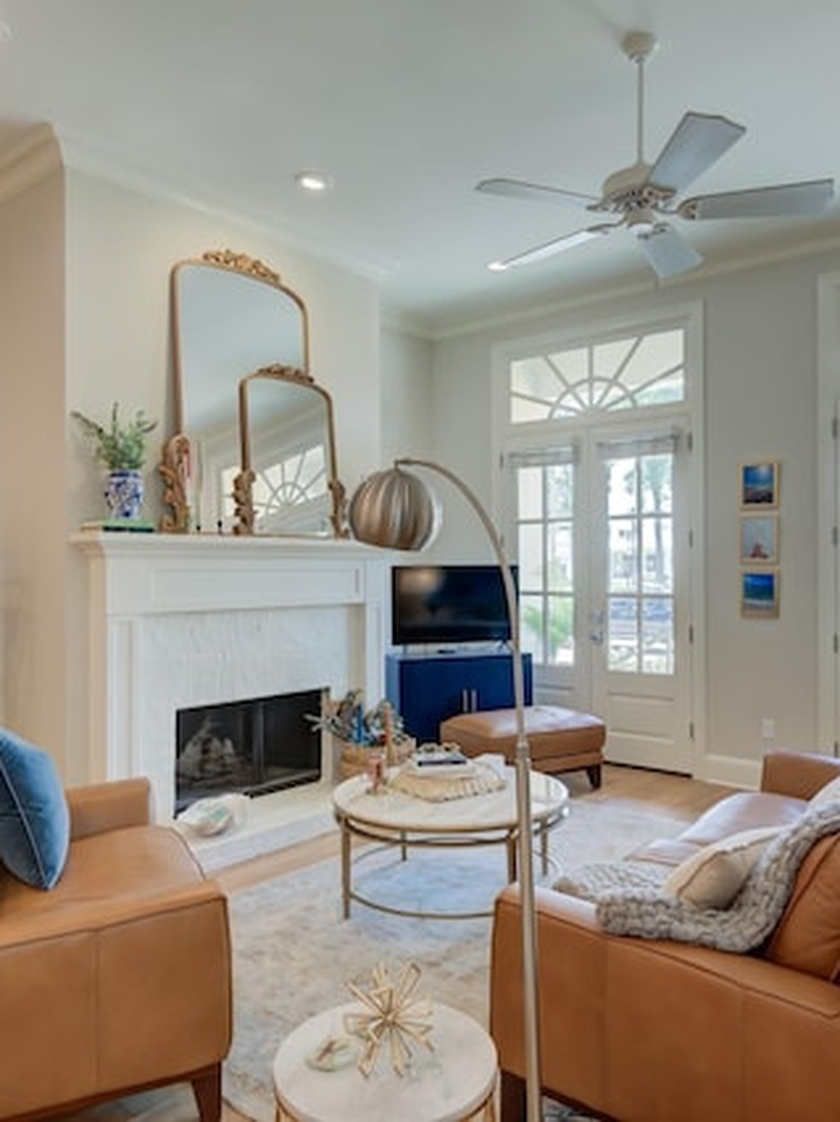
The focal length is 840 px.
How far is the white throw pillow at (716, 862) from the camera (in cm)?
187.2
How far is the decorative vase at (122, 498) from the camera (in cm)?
374.2
